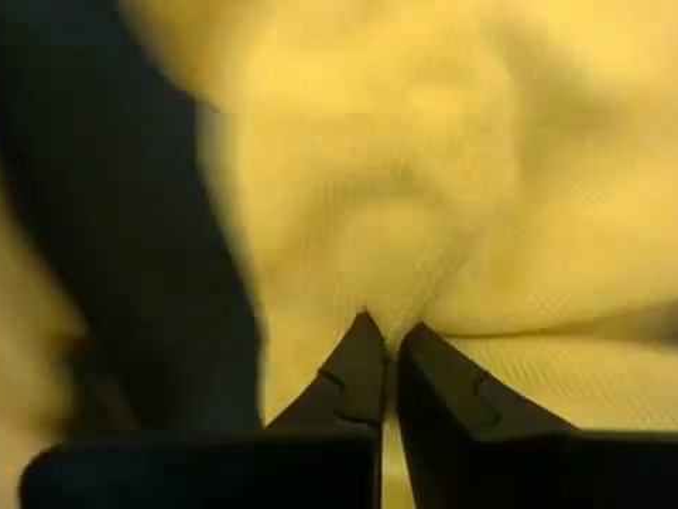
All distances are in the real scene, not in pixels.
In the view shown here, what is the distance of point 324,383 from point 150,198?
111 millimetres

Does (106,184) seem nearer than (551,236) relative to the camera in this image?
No

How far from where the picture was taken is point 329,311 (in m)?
0.114

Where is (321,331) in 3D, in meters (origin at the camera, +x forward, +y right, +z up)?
(0.115, -0.004, -0.019)

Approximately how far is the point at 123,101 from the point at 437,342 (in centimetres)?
13.1

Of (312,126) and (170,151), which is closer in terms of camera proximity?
(312,126)

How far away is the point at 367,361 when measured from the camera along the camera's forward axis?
0.079m

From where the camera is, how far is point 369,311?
0.361 feet

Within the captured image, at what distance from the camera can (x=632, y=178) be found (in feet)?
0.342

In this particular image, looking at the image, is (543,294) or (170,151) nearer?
(543,294)

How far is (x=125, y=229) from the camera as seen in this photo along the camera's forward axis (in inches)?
6.16

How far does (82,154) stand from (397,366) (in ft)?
0.433

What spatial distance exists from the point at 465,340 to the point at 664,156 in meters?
0.063

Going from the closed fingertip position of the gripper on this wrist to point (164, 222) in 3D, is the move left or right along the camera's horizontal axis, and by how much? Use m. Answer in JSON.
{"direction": "left", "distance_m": 0.071}

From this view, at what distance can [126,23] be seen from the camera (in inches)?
5.95

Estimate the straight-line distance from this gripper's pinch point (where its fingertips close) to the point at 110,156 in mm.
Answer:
113

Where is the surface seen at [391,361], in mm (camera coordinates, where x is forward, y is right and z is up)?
(90, 11, -21)

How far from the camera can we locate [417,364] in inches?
3.16

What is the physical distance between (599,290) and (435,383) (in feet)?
0.177

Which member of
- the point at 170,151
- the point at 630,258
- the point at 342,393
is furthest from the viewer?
the point at 170,151

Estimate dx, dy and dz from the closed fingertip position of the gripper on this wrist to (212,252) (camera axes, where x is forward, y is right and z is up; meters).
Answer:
(0.044, -0.054, 0.020)

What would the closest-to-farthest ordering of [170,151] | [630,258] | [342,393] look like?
[342,393] < [630,258] < [170,151]

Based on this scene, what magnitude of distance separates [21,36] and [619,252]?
195 millimetres

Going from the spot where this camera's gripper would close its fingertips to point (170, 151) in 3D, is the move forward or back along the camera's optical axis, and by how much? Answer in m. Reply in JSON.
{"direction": "forward", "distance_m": 0.043}

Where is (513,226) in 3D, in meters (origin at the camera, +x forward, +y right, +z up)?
(0.106, 0.041, 0.006)

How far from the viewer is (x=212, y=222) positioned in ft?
0.497

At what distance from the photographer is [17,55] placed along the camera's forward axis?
0.157 metres
